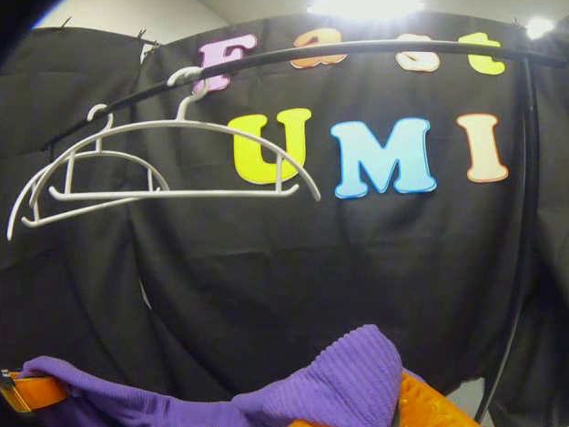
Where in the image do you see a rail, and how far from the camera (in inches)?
(353, 46), 11 inches
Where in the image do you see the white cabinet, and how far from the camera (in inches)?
white cabinet not visible
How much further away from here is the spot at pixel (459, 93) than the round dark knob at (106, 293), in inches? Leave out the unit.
no round dark knob in this image
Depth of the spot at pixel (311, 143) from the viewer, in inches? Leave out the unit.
45
